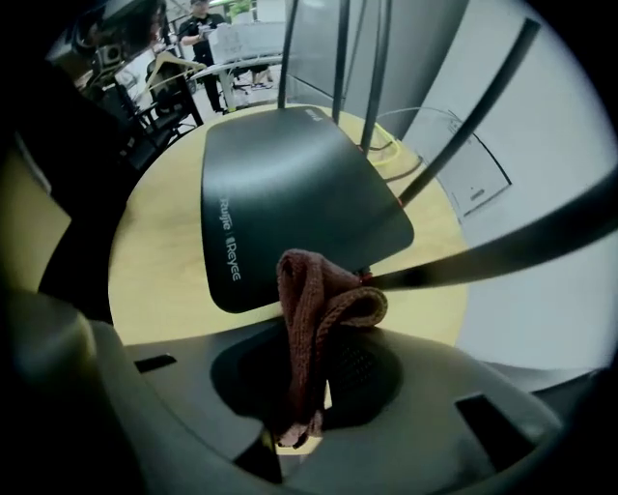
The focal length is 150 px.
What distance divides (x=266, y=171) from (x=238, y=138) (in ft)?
0.25

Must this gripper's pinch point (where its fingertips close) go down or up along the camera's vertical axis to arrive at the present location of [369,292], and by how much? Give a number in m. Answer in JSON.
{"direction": "up", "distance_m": 0.025}

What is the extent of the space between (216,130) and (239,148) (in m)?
0.07

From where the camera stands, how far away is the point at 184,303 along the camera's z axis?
0.13m

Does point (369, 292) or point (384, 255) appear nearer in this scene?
point (369, 292)

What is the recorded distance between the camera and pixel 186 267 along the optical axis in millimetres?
139

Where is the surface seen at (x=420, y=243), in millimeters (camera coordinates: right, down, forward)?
(148, -3, 170)

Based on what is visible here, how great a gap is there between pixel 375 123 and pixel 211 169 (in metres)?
0.19

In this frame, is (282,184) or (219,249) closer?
(219,249)

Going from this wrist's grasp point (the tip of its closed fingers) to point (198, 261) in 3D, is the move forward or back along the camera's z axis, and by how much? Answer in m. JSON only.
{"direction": "forward", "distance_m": 0.036}

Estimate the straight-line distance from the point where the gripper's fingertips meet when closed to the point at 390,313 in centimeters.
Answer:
10.4

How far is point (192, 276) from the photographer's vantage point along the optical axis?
137 mm

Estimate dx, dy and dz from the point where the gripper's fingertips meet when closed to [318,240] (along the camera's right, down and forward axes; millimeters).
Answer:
(13, -57, 3)

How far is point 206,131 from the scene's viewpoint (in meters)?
0.22

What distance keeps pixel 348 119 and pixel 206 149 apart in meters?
0.29

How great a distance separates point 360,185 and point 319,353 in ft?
0.47

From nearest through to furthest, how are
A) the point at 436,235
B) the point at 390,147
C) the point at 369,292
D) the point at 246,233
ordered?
the point at 369,292 → the point at 246,233 → the point at 436,235 → the point at 390,147

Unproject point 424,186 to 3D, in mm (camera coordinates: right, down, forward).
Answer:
(104, -54, 108)

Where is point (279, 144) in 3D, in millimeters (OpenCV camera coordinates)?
(-35, -113, 143)

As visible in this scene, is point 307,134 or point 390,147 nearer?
point 307,134

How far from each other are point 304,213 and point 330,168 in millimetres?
59

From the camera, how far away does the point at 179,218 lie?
15.6cm

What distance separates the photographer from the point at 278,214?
11.4 cm

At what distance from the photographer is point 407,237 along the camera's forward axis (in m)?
0.12

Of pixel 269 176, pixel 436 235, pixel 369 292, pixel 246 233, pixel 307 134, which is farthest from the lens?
pixel 436 235

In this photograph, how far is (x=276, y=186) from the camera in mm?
123

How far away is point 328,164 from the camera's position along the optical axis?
13.7 centimetres
